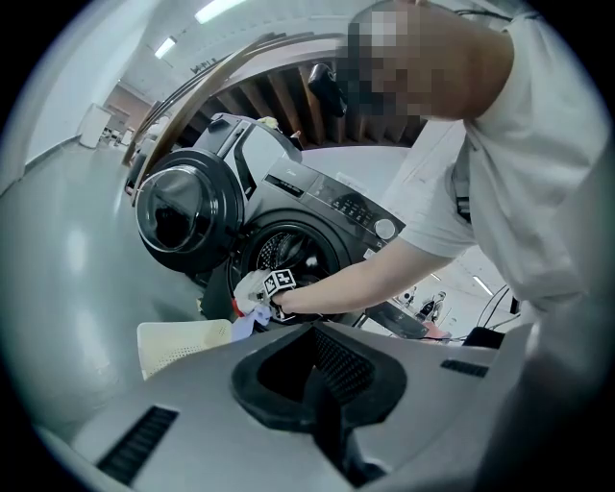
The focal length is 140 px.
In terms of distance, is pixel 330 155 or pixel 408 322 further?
pixel 330 155

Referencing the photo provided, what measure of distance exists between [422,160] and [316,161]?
1492mm

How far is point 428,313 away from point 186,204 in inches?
166.87

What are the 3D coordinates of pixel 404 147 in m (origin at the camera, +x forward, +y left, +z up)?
(1.666, -1.413, 1.481)

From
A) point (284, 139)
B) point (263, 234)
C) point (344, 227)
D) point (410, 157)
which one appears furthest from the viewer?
point (410, 157)

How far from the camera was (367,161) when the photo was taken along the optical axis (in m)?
1.775

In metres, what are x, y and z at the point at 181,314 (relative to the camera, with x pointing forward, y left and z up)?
(0.523, 0.612, -0.326)

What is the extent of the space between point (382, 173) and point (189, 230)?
2.195 metres

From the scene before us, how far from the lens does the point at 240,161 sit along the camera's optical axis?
68.3 centimetres

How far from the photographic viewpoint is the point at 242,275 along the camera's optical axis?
0.556 metres

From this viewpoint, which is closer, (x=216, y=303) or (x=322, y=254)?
(x=322, y=254)

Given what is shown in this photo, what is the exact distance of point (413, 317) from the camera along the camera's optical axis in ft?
2.484

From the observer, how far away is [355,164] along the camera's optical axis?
1807 mm

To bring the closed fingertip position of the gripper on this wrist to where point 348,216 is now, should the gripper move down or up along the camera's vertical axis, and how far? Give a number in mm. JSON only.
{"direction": "up", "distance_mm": 152}

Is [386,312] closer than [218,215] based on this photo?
No

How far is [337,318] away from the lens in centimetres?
46.4

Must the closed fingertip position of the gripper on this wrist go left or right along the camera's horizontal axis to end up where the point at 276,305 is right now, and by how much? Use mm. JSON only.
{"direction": "left", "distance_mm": 117}

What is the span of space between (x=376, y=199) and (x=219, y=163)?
73.89 inches

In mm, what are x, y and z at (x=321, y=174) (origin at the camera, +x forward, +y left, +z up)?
(482, -45, 259)

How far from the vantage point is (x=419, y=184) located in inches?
84.11

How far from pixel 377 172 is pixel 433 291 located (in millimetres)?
2958

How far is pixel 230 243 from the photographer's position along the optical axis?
50.4 cm

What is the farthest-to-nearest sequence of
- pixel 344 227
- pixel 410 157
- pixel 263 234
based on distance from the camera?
pixel 410 157
pixel 263 234
pixel 344 227

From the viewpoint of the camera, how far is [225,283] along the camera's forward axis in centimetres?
56.9

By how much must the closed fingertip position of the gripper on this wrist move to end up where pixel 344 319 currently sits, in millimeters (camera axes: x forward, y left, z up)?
(354, -116, -198)

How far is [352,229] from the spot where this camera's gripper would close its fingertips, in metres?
0.380

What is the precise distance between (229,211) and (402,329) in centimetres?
112.5
